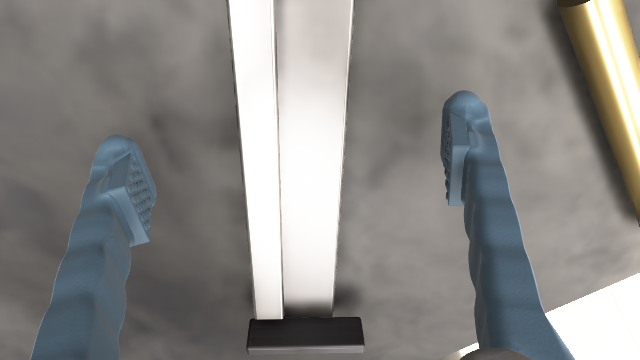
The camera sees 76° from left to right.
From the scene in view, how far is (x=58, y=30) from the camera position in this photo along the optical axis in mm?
166

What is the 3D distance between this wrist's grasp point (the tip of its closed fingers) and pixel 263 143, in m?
0.014

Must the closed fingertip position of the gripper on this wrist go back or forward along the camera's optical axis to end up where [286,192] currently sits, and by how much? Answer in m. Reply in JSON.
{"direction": "forward", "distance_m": 0.028}

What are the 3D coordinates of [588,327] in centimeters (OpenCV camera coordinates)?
(114.1, 62.7, 173.3)

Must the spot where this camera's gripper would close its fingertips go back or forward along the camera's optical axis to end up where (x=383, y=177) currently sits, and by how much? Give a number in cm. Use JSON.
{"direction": "forward", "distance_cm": 3.5}

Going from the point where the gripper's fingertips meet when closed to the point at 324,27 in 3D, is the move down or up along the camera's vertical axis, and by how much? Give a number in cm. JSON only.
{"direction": "up", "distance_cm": 4.6}

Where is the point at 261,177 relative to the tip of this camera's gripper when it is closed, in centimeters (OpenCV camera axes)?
(-1.6, 1.4, 1.3)

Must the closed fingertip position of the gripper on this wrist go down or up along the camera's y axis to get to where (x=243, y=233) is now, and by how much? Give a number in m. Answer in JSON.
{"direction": "down", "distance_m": 0.045}

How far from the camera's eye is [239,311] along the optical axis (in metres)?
0.263

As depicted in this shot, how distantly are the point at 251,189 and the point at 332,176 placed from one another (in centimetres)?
4.0

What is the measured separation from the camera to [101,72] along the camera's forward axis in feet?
0.577

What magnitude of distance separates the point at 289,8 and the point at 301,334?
18.1 centimetres

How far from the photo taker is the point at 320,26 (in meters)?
0.162

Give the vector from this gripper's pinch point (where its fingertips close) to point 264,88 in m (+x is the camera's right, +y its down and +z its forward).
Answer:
(-0.011, -0.022, -0.010)

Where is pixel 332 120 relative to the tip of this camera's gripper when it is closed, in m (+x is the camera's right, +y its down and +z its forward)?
(0.017, -0.012, 0.008)

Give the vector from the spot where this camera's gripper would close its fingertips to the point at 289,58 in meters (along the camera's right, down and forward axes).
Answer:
(-0.001, -0.035, -0.008)

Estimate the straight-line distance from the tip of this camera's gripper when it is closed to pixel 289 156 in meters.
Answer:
0.018

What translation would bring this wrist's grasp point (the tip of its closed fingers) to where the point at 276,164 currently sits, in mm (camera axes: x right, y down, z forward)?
(-8, 8, 10)

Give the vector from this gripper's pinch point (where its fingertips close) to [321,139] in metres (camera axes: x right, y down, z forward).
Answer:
(0.012, -0.004, 0.013)
